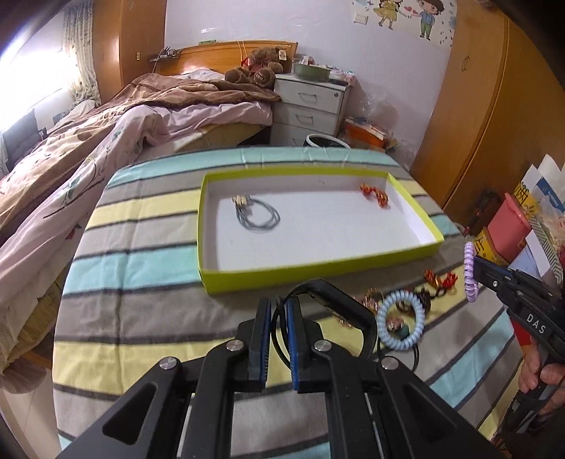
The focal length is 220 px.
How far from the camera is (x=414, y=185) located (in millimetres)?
360

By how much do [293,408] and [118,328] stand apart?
0.16m

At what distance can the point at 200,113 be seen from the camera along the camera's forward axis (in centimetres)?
71.7

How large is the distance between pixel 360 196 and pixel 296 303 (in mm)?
246

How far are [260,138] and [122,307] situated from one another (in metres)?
1.35

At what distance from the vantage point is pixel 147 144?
574 millimetres

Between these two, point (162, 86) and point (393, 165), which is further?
point (162, 86)

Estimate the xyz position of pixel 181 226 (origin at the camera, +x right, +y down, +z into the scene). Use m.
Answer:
(-0.114, -0.023, 0.231)

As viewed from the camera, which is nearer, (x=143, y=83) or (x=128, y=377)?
(x=128, y=377)

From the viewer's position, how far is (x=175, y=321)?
0.527 ft

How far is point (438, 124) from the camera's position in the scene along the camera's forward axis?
36.17 inches

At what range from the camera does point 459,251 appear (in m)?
0.26

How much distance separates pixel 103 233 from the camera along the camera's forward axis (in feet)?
0.69

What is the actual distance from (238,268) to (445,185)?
40.65 inches

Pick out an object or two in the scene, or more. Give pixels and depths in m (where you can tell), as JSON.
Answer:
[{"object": "white nightstand", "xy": [307, 106], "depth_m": 1.013}, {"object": "striped cloth", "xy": [141, 254], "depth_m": 0.199}, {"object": "pink bin", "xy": [512, 226]}, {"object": "red-gold bracelet", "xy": [375, 193]}, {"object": "lime-green tray", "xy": [318, 270], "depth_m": 0.186}, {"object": "pale blue spiral hair tie", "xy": [401, 323]}]

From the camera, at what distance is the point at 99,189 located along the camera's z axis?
39.2cm

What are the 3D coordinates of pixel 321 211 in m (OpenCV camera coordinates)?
(0.052, -0.045, 0.268)
